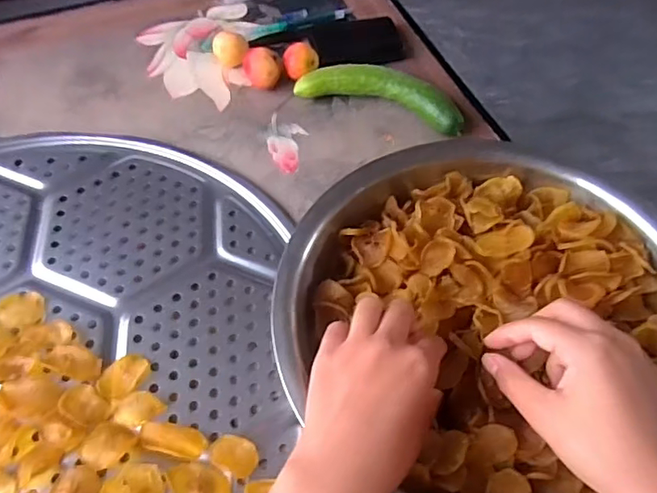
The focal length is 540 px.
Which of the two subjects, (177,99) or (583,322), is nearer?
(583,322)

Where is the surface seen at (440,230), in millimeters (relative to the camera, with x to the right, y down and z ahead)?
(89, -12, 425)

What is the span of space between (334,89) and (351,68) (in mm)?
29

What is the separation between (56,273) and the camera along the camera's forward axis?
483 mm

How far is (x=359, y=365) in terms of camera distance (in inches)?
11.86

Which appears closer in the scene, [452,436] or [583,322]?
[583,322]

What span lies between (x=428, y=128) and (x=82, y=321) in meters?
0.391

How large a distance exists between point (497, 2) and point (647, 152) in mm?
829

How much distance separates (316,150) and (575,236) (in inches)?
10.86

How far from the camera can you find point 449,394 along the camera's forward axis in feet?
1.205

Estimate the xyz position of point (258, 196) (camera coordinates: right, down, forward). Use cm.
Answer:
(-6.9, -4.9, 53.7)

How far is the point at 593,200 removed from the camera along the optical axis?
17.08 inches

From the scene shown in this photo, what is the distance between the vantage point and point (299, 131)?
58.9 cm

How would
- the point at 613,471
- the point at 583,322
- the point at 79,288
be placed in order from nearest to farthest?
the point at 613,471 < the point at 583,322 < the point at 79,288

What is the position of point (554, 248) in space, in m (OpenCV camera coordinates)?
(0.176, 0.002, 0.413)

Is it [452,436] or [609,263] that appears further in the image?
[609,263]

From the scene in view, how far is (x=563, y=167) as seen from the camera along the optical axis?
1415 millimetres

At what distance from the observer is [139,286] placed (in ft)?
1.571

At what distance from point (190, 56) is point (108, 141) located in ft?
0.526

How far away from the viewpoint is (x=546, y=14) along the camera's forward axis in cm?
219.3

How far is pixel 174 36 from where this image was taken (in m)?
0.678

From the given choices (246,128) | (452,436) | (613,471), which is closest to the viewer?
(613,471)

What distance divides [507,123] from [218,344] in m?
1.280
